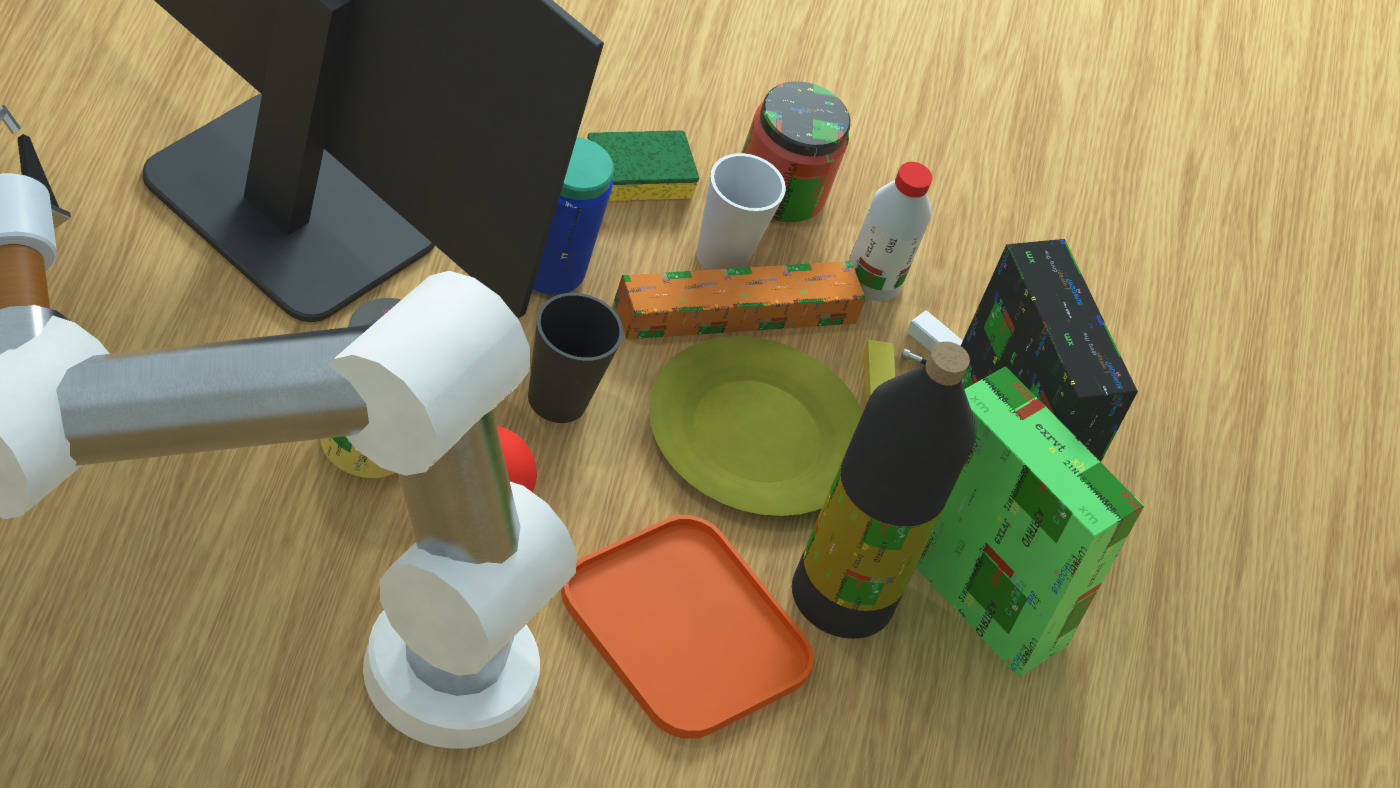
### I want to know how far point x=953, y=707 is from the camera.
2.64 m.

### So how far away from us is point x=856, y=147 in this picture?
3.01 m.

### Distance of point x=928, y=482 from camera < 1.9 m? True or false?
False.

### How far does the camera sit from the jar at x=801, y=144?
2.86 m.

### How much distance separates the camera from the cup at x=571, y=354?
2.74 m.

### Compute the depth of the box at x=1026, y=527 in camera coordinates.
2.58 m.

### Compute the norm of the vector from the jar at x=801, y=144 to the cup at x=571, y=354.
0.29 m.

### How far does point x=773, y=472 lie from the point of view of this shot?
2.74 m.

